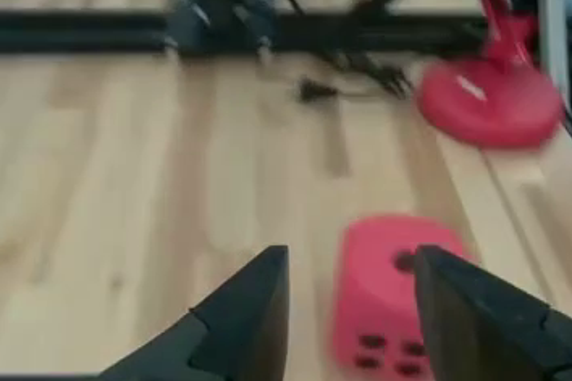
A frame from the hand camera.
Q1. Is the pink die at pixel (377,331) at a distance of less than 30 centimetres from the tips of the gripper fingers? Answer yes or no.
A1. yes

